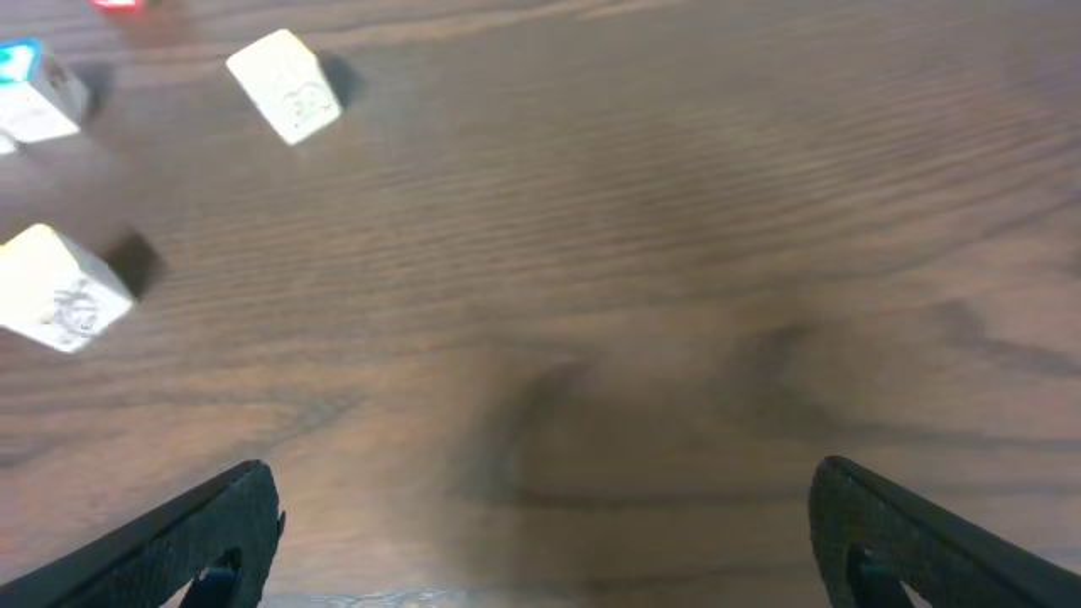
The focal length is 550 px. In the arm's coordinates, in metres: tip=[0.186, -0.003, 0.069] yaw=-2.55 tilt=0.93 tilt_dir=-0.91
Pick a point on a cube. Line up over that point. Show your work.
Cube: at (43, 92)
Where the gripper would land: (558, 543)
Error right in the picture ≈ -0.231 m
Error up in the picture ≈ 0.184 m
Picture right, in the arm's axes = (cos(yaw), sin(yaw)) = (cos(-2.55), sin(-2.55)) = (-0.830, -0.558)
Picture up, in the arm's axes = (-sin(yaw), cos(yaw)) = (0.558, -0.830)
Move = error right × picture right + error up × picture up = -0.231 × (-0.830, -0.558) + 0.184 × (0.558, -0.830) = (0.294, -0.024) m
Target = tip + move = (0.186, -0.003) + (0.294, -0.024) = (0.480, -0.027) m
Length of the move = √(0.294² + (-0.024)²) = 0.295 m
Lined up already (within 0.02 m)? 0.295 ≥ 0.02, so no
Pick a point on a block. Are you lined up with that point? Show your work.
Block: at (276, 68)
Where the gripper would land: (558, 543)
Error right in the picture ≈ -0.114 m
Error up in the picture ≈ 0.179 m
Picture right, in the arm's axes = (cos(yaw), sin(yaw)) = (cos(-2.55), sin(-2.55)) = (-0.830, -0.558)
Picture up, in the arm's axes = (-sin(yaw), cos(yaw)) = (0.558, -0.830)
Move = error right × picture right + error up × picture up = -0.114 × (-0.830, -0.558) + 0.179 × (0.558, -0.830) = (0.195, -0.085) m
Target = tip + move = (0.186, -0.003) + (0.195, -0.085) = (0.381, -0.088) m
Length of the move = √(0.195² + (-0.085)²) = 0.213 m
Lined up (within 0.02 m)? 0.213 ≥ 0.02, so no
